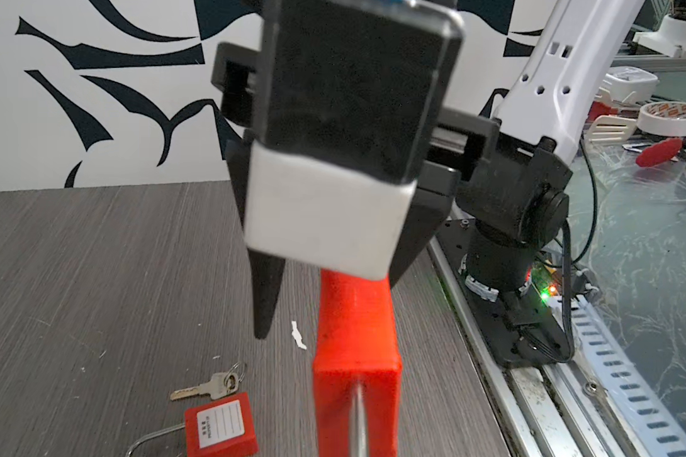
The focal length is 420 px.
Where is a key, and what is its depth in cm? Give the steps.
Location: (221, 386)
Opposite edges: (172, 400), (239, 378)
Size in pixels = sqrt((239 - 172)^2 + (400 - 378)^2) = 71 px
Physical size ≈ 5.4 cm
Depth = focal length * physical size / size in pixels = 420 * 5.4 / 71 = 31.9 cm
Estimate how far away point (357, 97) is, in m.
0.07
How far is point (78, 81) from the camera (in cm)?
55.4
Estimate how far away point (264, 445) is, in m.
0.31
